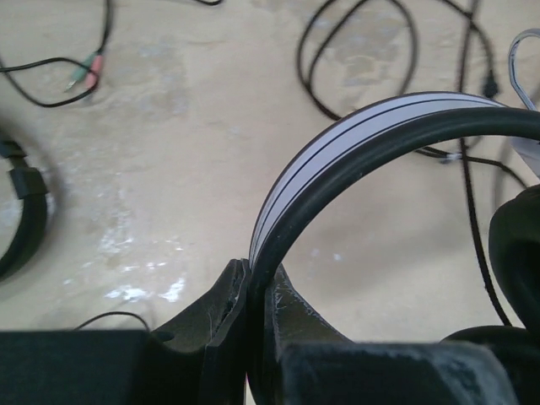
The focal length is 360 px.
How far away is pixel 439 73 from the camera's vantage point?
368mm

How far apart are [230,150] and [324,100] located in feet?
0.34

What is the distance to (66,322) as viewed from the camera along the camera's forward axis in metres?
0.33

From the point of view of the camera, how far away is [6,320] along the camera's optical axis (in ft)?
1.07

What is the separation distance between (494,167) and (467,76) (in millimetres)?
99

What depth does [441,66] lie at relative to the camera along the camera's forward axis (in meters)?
0.37

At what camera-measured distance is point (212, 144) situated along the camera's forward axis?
1.143 feet

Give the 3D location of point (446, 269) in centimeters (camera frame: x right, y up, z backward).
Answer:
(17.7, -6.7, -35.7)

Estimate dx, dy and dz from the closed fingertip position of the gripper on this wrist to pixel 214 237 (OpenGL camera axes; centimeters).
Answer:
(-4.8, -0.7, -19.5)

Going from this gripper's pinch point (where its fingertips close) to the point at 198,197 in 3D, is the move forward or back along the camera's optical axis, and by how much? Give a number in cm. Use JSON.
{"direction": "forward", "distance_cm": 19.6}

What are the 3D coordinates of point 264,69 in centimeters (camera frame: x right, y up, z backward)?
(-0.5, 13.0, -35.6)

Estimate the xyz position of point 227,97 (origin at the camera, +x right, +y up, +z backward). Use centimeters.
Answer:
(-4.1, 10.1, -35.2)

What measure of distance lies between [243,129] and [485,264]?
27.8 cm

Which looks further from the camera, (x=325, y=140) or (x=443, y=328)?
(x=443, y=328)

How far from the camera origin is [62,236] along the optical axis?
0.33 meters

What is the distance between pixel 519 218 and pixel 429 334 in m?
0.25

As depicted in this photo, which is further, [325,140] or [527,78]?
[527,78]

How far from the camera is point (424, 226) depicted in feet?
1.17

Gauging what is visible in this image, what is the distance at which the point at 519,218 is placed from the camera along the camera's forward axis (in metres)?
0.14

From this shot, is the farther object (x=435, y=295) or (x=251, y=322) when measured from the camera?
(x=435, y=295)

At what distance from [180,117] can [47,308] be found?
21.3 cm

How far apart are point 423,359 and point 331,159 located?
79 millimetres

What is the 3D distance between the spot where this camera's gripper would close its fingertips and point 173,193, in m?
0.22

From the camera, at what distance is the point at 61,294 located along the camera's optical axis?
331 millimetres

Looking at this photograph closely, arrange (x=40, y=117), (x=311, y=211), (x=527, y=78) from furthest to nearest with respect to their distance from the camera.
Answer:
1. (x=527, y=78)
2. (x=40, y=117)
3. (x=311, y=211)

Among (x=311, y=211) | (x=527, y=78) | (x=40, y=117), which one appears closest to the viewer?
(x=311, y=211)

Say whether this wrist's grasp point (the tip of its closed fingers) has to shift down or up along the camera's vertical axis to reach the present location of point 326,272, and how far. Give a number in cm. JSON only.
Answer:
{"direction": "down", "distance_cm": 4.1}
